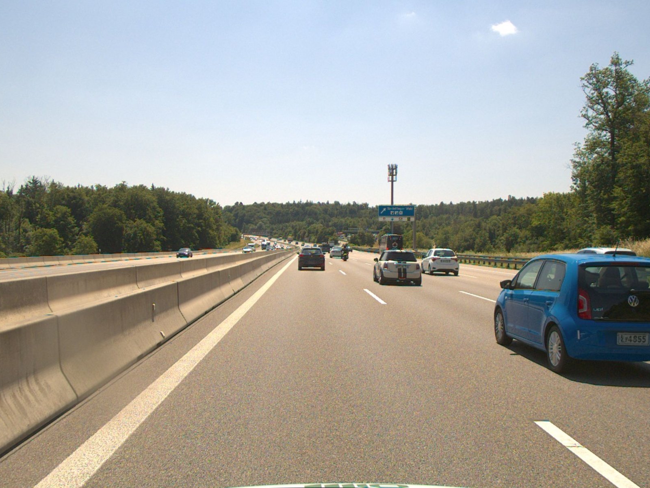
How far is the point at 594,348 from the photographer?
7334 mm

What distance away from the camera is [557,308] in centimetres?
828

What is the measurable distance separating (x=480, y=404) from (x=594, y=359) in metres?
1.70

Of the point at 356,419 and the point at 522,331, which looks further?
the point at 522,331

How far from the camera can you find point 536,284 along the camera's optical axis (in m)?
8.90

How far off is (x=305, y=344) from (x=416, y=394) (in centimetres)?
378

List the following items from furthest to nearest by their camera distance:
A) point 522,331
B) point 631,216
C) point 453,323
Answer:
point 631,216 > point 453,323 > point 522,331

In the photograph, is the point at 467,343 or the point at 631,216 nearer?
the point at 467,343

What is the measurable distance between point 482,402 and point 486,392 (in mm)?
552

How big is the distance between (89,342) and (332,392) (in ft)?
8.69

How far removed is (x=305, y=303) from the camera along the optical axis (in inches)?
701

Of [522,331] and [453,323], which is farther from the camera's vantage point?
[453,323]

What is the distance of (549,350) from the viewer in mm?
8558

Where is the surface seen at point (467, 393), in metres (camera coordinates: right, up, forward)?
(1.52, -1.52, 7.02)

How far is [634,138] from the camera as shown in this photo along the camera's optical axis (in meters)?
78.7

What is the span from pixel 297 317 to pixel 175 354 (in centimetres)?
526

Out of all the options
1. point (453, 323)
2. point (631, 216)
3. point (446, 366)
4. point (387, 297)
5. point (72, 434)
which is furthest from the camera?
point (631, 216)

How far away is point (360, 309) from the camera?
16151mm

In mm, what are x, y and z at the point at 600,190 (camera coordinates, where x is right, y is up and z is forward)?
(33546, 6139, 80069)

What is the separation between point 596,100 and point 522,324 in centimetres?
7729

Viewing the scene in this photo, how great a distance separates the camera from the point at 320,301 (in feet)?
59.9

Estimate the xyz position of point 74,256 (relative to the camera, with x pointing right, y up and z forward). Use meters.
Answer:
(-25.93, -1.27, 67.78)

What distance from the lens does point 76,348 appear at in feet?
21.8
